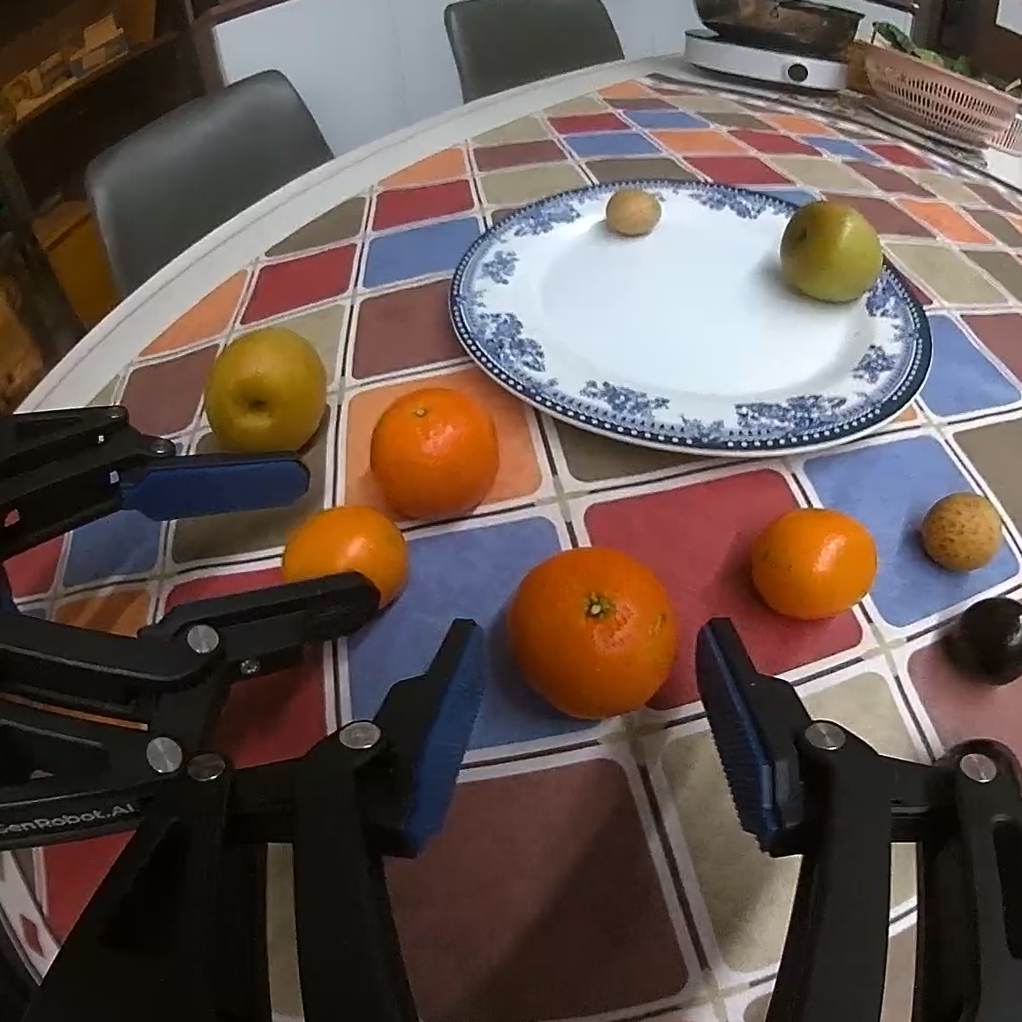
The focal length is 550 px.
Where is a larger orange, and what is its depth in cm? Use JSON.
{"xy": [590, 616], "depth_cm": 11.3}
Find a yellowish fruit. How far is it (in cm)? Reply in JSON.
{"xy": [265, 392], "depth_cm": 15.6}
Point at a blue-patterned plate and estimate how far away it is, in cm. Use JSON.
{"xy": [673, 337], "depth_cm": 21.3}
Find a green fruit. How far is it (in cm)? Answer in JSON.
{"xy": [830, 253], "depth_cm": 20.4}
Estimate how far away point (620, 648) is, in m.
0.112
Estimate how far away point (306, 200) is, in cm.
35.0
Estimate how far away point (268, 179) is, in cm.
60.8
